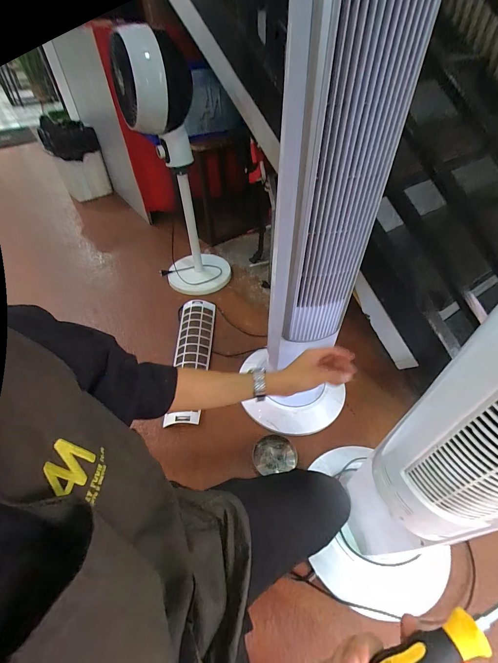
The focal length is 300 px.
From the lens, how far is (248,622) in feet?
1.399

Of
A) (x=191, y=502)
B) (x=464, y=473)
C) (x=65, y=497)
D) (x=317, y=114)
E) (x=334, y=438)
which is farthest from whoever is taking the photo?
(x=334, y=438)

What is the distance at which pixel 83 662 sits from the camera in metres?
0.187

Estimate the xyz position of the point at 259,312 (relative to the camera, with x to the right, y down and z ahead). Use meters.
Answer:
(0.043, -0.078, 1.200)

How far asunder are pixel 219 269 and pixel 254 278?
0.175 meters

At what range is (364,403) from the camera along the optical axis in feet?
3.209

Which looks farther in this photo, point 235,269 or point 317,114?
point 235,269

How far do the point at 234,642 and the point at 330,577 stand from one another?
34.8 cm

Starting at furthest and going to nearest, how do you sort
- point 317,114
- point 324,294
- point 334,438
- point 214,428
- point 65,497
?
point 334,438 → point 214,428 → point 324,294 → point 317,114 → point 65,497

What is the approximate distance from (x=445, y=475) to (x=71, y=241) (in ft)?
6.265

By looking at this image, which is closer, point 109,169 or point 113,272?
point 113,272

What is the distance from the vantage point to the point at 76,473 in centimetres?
26.1

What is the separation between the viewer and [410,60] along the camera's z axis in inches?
13.45

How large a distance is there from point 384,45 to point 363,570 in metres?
0.874

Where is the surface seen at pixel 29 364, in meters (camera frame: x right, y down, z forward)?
(-0.172, 0.026, 0.232)

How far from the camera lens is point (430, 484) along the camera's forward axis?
37.1cm

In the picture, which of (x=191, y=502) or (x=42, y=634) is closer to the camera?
(x=42, y=634)

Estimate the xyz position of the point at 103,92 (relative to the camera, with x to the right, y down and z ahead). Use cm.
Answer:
(-79.6, -131.2, 162.0)

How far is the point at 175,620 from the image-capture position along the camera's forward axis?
0.870ft

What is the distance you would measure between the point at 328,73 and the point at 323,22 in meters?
0.045

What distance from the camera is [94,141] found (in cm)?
203.7

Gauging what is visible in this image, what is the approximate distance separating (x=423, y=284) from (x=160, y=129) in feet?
3.060

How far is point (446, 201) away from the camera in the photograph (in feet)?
3.412
